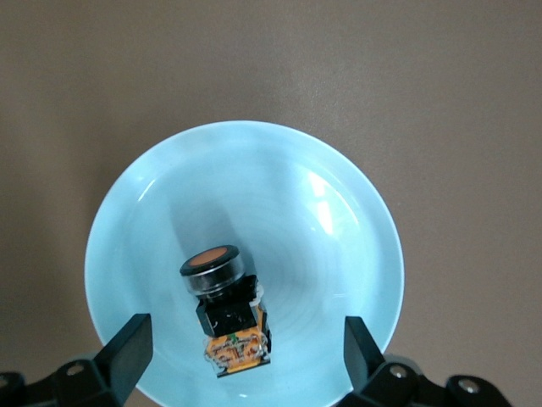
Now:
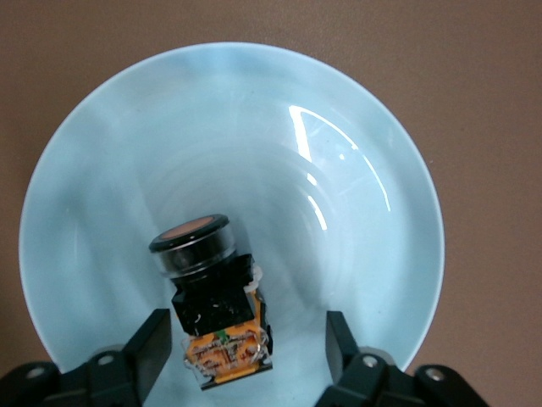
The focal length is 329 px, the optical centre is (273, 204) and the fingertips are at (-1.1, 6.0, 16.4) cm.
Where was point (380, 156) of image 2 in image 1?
[356, 201]
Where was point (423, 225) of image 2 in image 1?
[388, 254]
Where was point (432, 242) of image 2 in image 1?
[395, 267]
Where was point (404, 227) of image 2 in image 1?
[375, 255]
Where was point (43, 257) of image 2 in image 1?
[101, 273]
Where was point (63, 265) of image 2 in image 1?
[113, 278]
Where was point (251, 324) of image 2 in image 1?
[254, 329]
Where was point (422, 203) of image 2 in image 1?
[388, 238]
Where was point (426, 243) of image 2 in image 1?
[391, 268]
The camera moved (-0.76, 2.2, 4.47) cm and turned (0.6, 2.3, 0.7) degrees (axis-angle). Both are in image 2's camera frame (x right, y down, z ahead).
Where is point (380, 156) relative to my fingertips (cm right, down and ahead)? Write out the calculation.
In image 1: (356, 201)
Lens distortion: small
With the camera's turn undone = (356, 201) rotated by (-0.6, -2.3, -0.7) degrees = (342, 204)
Disparity in y = 204 - 156 = 48 px
Pixels from centre = 204 - 204 = 0 px
Depth = (focal length * move down - pixels from centre * move ahead) / disparity = (329 * 2.2 - 0 * 4.47) / 48 = (723.8 - 0) / 48 = 723.8 / 48 = 15.1 cm
Right of the camera = (x - centre x) * depth / focal length = (380 - 273) * 15.1 / 329 = 4.9 cm
Down from the camera = (y - centre y) * depth / focal length = (156 - 204) * 15.1 / 329 = -2.2 cm
Offset = (right, down, depth) - fingertips = (4.9, -2.2, 15.1) - (-1.1, 6.0, 16.4) = (6.0, -8.2, -1.3) cm
Between the fingers? no
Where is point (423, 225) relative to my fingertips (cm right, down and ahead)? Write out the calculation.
In image 1: (388, 254)
Lens distortion: small
With the camera's turn undone = (388, 254) rotated by (-0.6, -2.3, -0.7) degrees = (374, 256)
Disparity in x = 374 - 423 = -49 px
Pixels from centre = 374 - 273 = 101 px
Depth = (focal length * move right - pixels from centre * move ahead) / disparity = (329 * (-0.76) - 101 * 4.47) / (-49) = (-250.04 - 451.47) / (-49) = -701.51 / (-49) = 14.3 cm
Right of the camera = (x - centre x) * depth / focal length = (423 - 273) * 14.3 / 329 = 6.5 cm
Down from the camera = (y - centre y) * depth / focal length = (225 - 204) * 14.3 / 329 = 0.9 cm
Offset = (right, down, depth) - fingertips = (6.5, 0.9, 14.3) - (-1.1, 6.0, 16.4) = (7.6, -5.1, -2.1) cm
Between the fingers? no
